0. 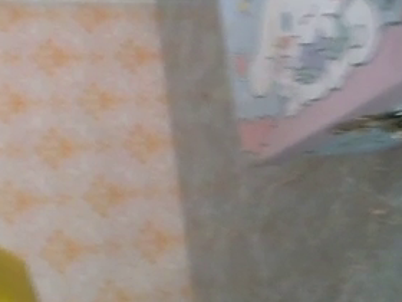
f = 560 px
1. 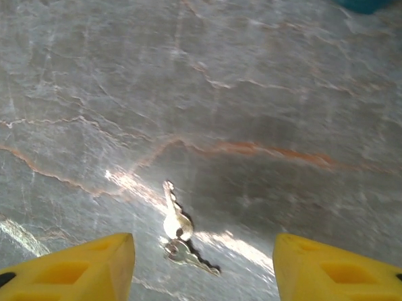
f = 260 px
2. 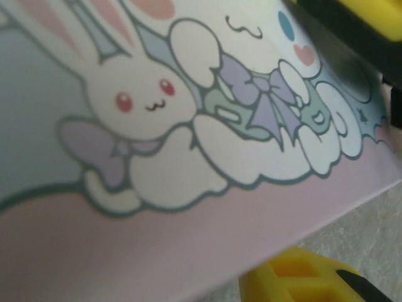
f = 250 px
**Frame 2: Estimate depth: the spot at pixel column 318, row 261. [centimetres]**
6.7

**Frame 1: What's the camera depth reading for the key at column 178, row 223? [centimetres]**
13.4

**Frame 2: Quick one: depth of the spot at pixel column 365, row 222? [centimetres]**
22.0

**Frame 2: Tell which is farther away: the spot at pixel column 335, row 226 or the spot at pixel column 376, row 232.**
spot at pixel column 376, row 232

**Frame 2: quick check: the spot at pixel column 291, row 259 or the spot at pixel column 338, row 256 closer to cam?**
spot at pixel column 291, row 259

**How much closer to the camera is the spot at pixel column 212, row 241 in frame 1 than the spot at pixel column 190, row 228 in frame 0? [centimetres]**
57.3

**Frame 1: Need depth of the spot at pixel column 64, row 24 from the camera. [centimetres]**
14.0

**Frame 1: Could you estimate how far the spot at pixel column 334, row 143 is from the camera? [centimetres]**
11.3

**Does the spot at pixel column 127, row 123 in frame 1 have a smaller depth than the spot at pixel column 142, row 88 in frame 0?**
yep

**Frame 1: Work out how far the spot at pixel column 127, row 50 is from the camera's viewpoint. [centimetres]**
13.3

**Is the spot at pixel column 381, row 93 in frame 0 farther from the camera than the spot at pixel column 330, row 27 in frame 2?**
yep

